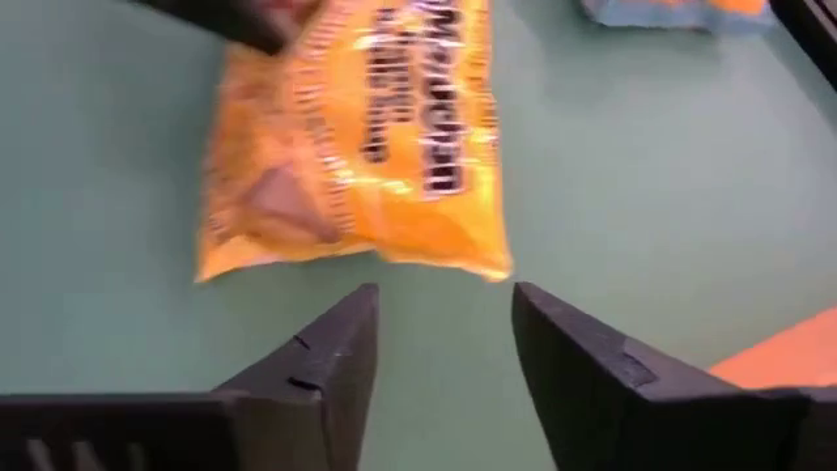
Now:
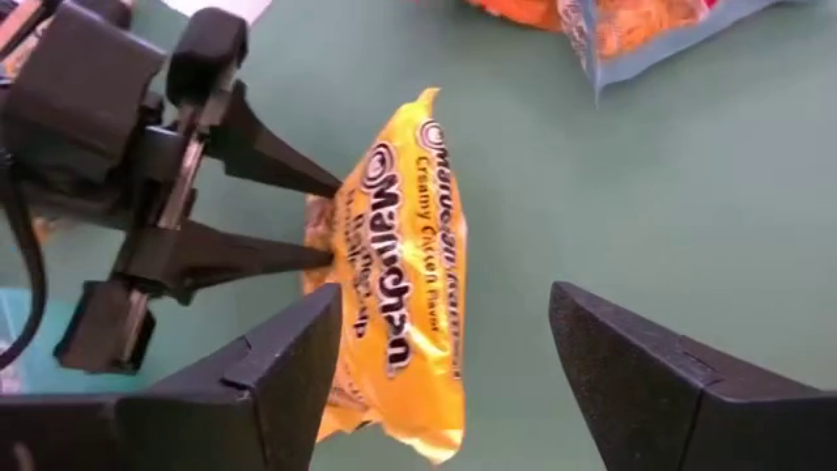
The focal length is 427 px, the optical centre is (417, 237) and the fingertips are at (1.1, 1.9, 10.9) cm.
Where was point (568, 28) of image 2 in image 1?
out of view
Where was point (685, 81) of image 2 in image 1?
[640, 53]
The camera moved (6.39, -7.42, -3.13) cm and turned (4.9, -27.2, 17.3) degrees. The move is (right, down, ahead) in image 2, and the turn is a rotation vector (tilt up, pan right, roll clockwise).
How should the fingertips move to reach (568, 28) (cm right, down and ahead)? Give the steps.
Same point in image 1: out of view, so can't triangulate
Estimated depth ≈ 21.3 cm
Right of the camera = (x - centre x) · depth / focal length = (568 - 417) · 21.3 / 427 = 7.5 cm
Down from the camera = (y - centre y) · depth / focal length = (28 - 237) · 21.3 / 427 = -10.4 cm
Offset = (right, down, depth) - fingertips = (7.5, -10.4, 21.3) - (1.1, 1.9, 10.9) = (6.4, -12.3, 10.4) cm
Is that point where the fingertips would close? no
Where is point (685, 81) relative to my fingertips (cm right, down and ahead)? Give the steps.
Same point in image 1: (640, 53)
Lens distortion: small
With the camera's turn undone = (640, 53) rotated by (-4.9, 27.2, -17.3) degrees = (883, -93)
Parallax in x = 883 - 685 = 198 px
Pixels from centre = 883 - 417 = 466 px
Depth = (focal length · move right - pixels from centre · move ahead) / parallax = (427 · 6.39 - 466 · (-3.13)) / 198 = (2728.53 - (-1458.58)) / 198 = 4187.11 / 198 = 21.1 cm
Right of the camera ≈ 13.4 cm
Down from the camera ≈ -7.8 cm
Offset = (right, down, depth) - fingertips = (13.4, -7.8, 21.1) - (1.1, 1.9, 10.9) = (12.3, -9.7, 10.2) cm
Is that point where the fingertips would close? no
